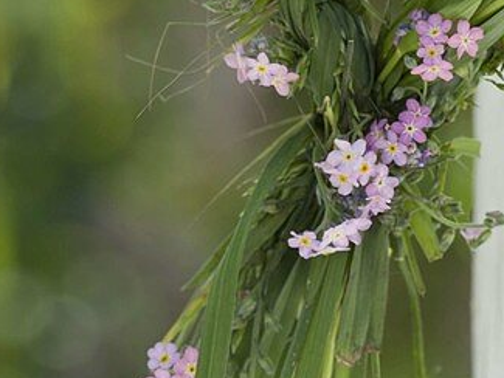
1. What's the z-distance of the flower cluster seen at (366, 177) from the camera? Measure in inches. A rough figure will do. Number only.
19
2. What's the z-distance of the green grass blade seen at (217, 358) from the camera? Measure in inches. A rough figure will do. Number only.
19
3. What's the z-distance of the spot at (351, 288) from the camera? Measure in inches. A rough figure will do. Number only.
19
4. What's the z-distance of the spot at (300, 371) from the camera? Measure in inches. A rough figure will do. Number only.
19
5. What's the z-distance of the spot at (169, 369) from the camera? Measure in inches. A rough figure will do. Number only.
19
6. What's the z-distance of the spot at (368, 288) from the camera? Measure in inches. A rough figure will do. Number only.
19
